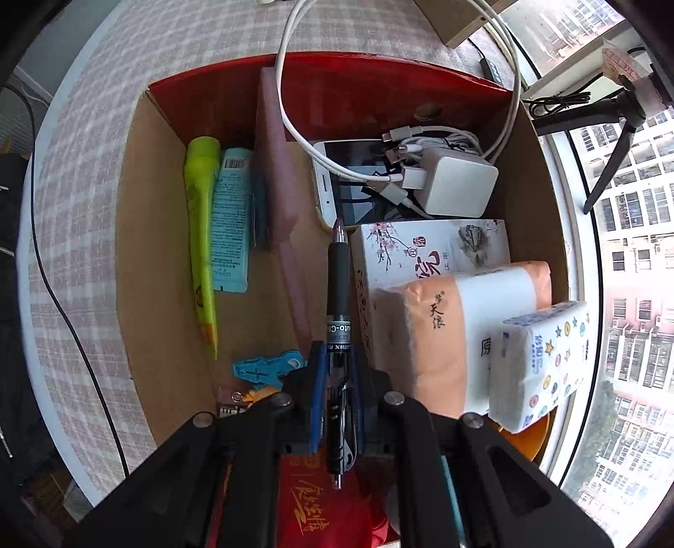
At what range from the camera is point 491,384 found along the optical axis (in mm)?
106

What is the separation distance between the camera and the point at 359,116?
0.158 m

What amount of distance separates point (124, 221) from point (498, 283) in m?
0.189

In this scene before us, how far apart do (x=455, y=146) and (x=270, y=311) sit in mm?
189

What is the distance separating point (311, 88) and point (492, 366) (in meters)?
0.183

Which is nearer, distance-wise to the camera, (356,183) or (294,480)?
(294,480)

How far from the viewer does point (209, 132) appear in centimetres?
14.6

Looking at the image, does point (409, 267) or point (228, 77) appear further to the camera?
point (409, 267)

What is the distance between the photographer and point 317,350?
11.1cm

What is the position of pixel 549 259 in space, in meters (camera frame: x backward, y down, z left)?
(-0.132, -0.015, -0.143)

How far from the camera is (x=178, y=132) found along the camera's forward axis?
0.133m

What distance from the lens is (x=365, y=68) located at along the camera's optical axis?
0.361 feet

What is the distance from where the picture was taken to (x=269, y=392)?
0.538ft

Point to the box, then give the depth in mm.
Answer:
[164, 270], 128 mm

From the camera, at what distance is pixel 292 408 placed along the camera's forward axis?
0.255 feet

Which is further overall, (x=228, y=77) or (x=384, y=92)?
(x=384, y=92)

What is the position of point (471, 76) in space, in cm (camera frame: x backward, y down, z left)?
(-11.1, -13.2, -8.6)

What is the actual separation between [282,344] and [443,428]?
5.38 inches
